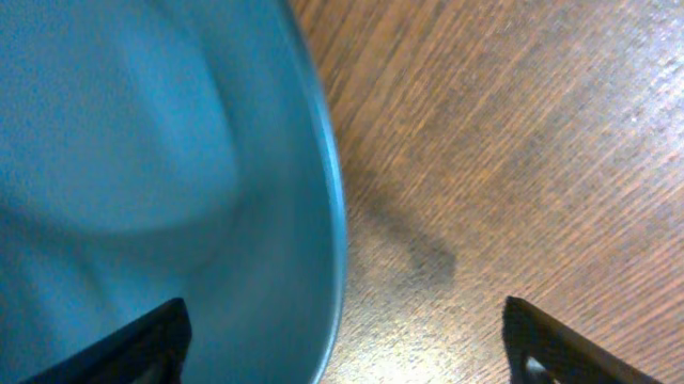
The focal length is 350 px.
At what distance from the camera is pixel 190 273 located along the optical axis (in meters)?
0.126

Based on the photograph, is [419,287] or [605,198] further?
[419,287]

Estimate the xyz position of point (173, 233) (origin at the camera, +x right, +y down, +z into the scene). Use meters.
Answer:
(-0.058, 0.015, 0.120)

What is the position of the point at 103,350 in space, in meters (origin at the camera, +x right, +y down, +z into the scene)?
(-0.047, 0.032, 0.068)

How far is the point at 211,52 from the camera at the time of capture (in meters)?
0.089

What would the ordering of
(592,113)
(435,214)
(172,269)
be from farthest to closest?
(172,269) → (435,214) → (592,113)

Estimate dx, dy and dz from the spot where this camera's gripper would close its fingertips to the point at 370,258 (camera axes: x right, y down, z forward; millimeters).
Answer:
(11, -12, 21)

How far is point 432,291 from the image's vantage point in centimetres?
11.6

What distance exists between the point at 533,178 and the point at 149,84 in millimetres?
110

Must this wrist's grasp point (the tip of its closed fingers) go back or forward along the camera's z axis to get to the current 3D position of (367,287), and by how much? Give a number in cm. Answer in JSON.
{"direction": "forward", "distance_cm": 2.6}

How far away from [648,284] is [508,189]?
51 millimetres

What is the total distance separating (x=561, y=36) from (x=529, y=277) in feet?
0.226

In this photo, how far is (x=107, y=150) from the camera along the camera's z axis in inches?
4.38

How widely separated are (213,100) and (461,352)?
11.9 cm

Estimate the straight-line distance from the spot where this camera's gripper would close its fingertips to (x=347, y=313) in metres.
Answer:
0.035

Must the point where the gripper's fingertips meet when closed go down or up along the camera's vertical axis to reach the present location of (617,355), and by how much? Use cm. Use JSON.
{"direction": "down", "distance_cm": 1.9}

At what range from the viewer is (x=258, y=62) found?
0.085 metres

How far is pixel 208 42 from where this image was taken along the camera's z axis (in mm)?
87

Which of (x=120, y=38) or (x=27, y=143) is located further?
(x=27, y=143)

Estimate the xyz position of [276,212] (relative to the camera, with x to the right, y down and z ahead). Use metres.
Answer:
(-0.019, 0.007, 0.104)

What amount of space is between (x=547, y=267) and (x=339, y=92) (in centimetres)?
8.1

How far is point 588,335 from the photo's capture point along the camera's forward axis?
0.365 ft

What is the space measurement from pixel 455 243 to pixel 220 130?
0.256 feet

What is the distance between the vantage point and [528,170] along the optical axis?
0.305 ft

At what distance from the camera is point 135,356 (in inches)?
2.92

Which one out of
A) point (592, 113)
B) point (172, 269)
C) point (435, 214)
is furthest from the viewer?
point (172, 269)
